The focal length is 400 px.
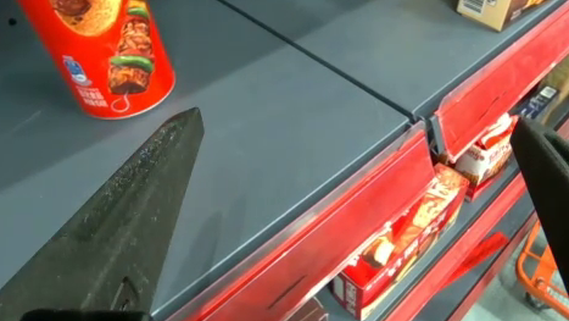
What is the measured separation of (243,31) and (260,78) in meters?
0.066

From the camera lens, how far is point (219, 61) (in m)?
0.307

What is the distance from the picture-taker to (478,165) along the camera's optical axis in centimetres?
62.0

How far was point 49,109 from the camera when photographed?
11.39 inches

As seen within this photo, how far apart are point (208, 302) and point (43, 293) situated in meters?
0.125

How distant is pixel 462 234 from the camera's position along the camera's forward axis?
24.77 inches

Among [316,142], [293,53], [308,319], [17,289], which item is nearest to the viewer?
[17,289]

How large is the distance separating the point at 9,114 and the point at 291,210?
0.694 ft

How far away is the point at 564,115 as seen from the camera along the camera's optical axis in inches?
27.96

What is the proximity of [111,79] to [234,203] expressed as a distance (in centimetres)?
11.3

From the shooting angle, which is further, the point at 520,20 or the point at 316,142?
the point at 520,20

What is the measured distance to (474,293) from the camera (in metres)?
0.945

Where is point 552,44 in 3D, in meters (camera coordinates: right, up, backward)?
(0.235, 0.101, -0.327)

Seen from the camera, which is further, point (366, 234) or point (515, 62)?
point (515, 62)

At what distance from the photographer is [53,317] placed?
71 mm

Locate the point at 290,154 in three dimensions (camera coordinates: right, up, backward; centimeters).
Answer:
(0.4, 0.4, -24.0)

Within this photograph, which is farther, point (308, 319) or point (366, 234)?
point (308, 319)

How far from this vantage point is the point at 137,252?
91 mm

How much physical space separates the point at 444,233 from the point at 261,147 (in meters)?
0.490

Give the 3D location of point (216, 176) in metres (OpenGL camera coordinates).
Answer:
(-0.039, -0.009, -0.235)

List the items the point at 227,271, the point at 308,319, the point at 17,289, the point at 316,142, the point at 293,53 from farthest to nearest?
the point at 308,319 > the point at 293,53 > the point at 316,142 > the point at 227,271 > the point at 17,289

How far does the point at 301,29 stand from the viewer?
0.325 metres

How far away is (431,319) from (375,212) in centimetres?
79.8
